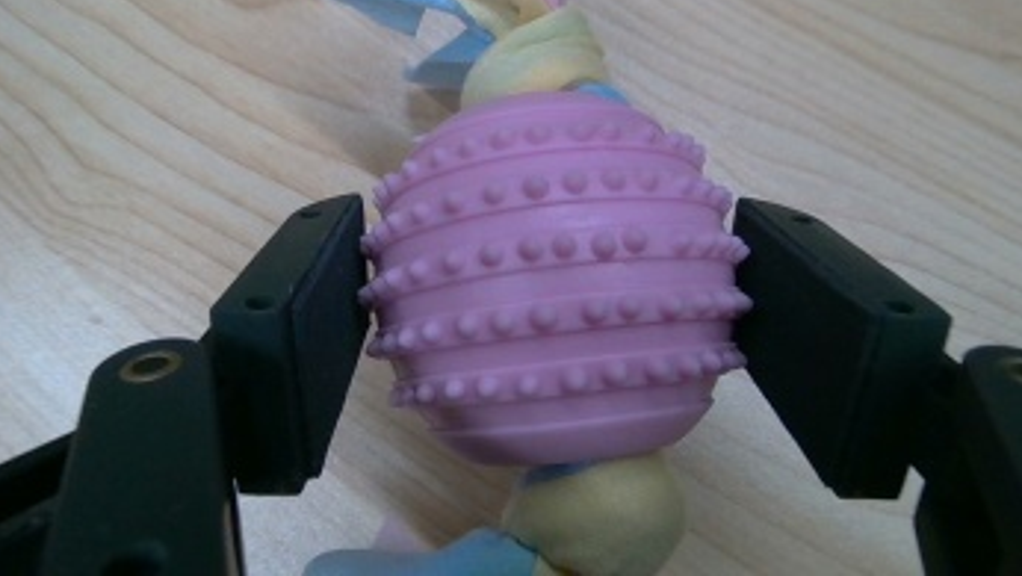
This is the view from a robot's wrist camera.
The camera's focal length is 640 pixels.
Across, is the pink studded rubber ball @ (x=553, y=296) bigger than 8.4cm? -> No
What depth would a depth sensor at the camera report for the pink studded rubber ball @ (x=553, y=296)? A rough figure will do. -> 7cm
